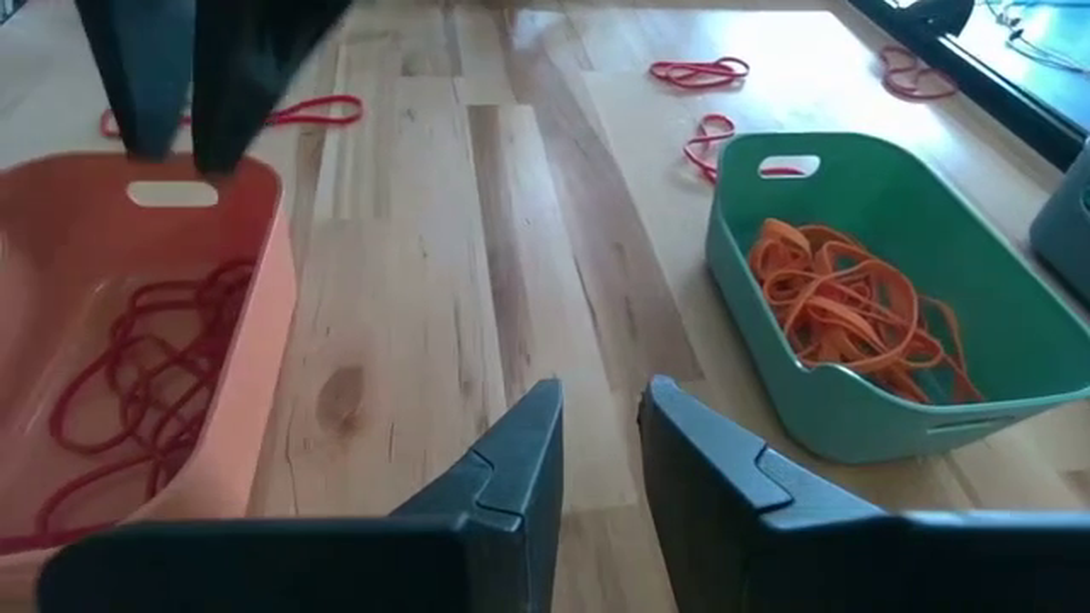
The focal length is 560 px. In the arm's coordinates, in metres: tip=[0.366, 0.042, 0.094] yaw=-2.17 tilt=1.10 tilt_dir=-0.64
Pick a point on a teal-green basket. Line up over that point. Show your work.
Teal-green basket: at (954, 256)
Where the gripper would land: (565, 570)
Offset right in the image ≈ 0.172 m
Offset up in the image ≈ 0.122 m
Image right, in the arm's axes = (cos(yaw), sin(yaw)) = (cos(-2.17), sin(-2.17)) = (-0.564, -0.826)
Image up, in the arm's axes = (-sin(yaw), cos(yaw)) = (0.826, -0.564)
Move = offset right × image right + offset up × image up = 0.172 × (-0.564, -0.826) + 0.122 × (0.826, -0.564) = (0.004, -0.211) m
Target = tip + move = (0.366, 0.042) + (0.004, -0.211) = (0.370, -0.169) m
Length of the move = √(0.004² + (-0.211)²) = 0.211 m
Already lined up (within 0.02 m)? 0.211 ≥ 0.02, so no
